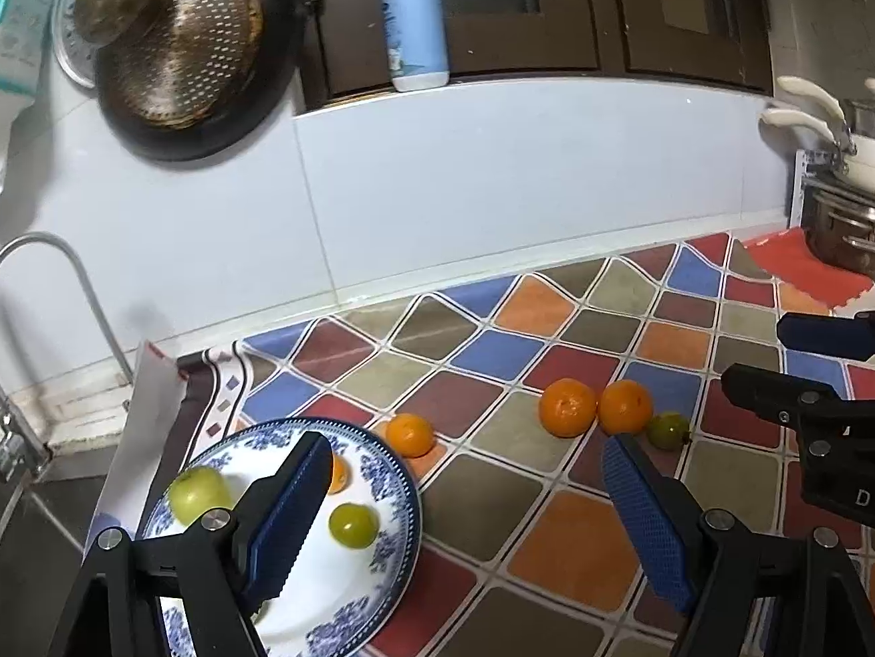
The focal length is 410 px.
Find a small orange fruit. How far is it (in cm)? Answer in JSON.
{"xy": [410, 433], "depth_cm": 27.9}
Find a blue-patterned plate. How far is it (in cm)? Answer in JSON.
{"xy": [339, 593], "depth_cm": 18.9}
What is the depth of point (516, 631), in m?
0.167
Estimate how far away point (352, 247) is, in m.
0.409
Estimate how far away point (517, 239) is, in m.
0.452
